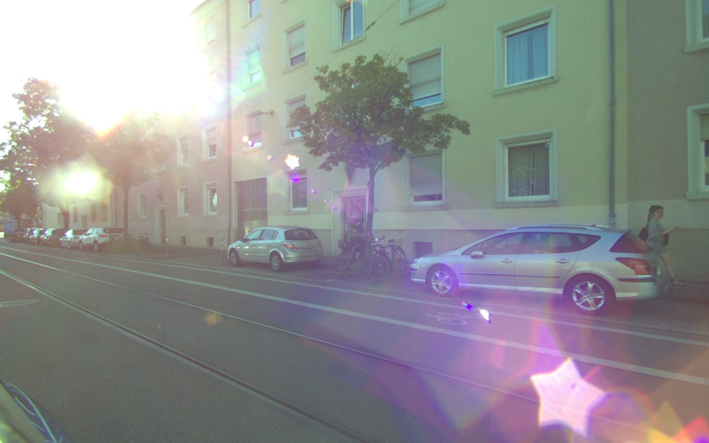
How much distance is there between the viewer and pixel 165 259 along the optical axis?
64.3ft

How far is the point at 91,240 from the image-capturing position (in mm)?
25699

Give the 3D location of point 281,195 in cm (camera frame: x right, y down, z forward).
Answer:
(-337, -114, 1816)

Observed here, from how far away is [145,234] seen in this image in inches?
1134

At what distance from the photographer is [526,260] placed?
718cm

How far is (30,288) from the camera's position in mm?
10096

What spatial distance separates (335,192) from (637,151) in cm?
992

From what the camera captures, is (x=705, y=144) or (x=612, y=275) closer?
(x=612, y=275)

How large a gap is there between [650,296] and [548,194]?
17.7 feet

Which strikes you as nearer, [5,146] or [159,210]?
[159,210]

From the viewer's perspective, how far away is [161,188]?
88.6 ft

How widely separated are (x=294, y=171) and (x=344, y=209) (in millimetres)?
3242

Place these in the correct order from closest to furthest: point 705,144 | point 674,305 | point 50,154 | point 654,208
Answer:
point 674,305, point 654,208, point 705,144, point 50,154

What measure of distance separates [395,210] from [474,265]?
20.5 feet

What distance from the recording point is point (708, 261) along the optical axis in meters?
8.38

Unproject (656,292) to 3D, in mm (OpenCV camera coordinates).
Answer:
(4645, 1055, 6105)

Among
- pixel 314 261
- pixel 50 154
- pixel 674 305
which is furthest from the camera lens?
pixel 50 154

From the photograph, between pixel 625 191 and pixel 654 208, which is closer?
pixel 654 208

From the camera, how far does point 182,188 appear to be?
2485 centimetres

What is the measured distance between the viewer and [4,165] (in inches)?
1203

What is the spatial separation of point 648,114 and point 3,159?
127 feet

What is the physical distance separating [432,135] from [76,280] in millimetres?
10894

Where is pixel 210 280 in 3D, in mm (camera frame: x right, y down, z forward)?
(-4021, 1599, 11039)
